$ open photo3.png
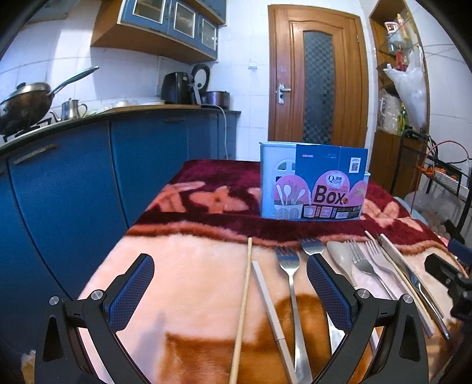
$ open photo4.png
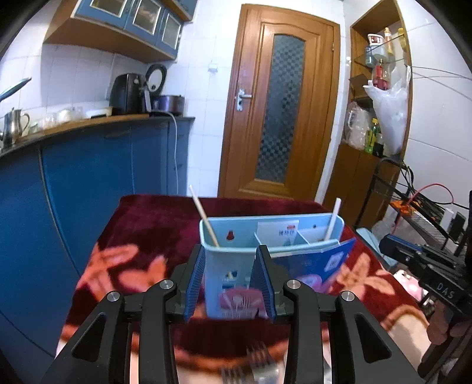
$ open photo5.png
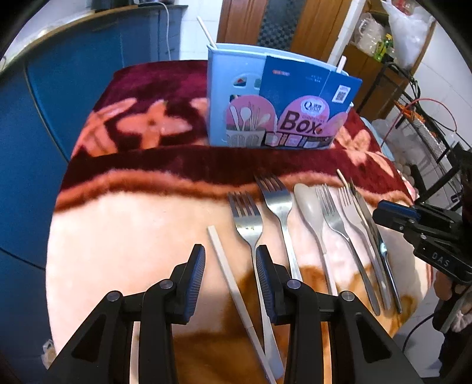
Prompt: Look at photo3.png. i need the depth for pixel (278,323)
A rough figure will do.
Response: 12 cm.

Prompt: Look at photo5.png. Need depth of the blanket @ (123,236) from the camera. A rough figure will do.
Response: 14 cm.

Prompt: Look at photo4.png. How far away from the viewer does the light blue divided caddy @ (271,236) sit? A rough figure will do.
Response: 23 cm.

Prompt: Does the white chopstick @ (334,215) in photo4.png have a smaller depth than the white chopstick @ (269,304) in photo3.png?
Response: No.

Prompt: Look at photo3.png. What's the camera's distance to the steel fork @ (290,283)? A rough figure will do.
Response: 15 cm.

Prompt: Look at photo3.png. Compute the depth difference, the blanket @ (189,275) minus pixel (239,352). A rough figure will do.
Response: 7 cm.

